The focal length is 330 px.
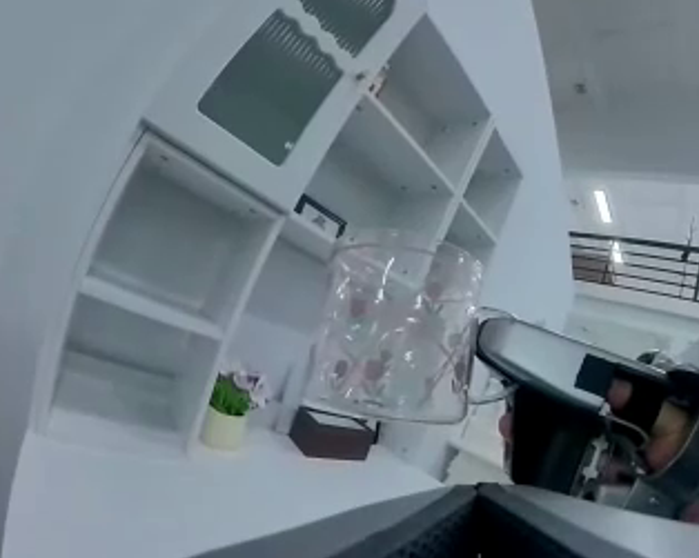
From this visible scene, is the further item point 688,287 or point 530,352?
point 688,287

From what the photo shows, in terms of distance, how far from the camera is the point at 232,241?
0.83 m

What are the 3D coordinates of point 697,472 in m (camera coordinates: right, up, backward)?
(0.147, -0.087, -0.079)

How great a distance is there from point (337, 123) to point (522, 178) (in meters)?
0.79

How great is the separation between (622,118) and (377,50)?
214.44 inches

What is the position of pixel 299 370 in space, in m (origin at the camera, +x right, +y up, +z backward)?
(-0.154, -0.265, -1.004)

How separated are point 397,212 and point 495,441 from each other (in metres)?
1.30

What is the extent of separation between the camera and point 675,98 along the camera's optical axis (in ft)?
9.85

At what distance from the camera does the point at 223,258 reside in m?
0.83

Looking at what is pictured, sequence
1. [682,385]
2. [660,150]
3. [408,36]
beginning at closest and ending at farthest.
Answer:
1. [682,385]
2. [408,36]
3. [660,150]

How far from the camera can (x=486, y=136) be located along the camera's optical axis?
967 millimetres

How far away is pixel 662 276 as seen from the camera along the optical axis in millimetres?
3336

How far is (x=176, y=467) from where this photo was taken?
572 mm

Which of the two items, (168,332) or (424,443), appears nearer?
(168,332)

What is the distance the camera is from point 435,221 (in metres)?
0.94

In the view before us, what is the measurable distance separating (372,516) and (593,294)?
482.0 centimetres

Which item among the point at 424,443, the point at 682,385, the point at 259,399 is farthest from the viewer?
the point at 424,443

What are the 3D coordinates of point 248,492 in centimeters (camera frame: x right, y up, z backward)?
(-21.4, -39.0, -58.6)

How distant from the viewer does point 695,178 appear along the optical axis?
329.3 cm

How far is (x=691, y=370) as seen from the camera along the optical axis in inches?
4.05

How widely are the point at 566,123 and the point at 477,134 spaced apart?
202.98 inches

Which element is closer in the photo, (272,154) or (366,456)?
(272,154)

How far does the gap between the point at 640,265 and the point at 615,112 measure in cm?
248.6
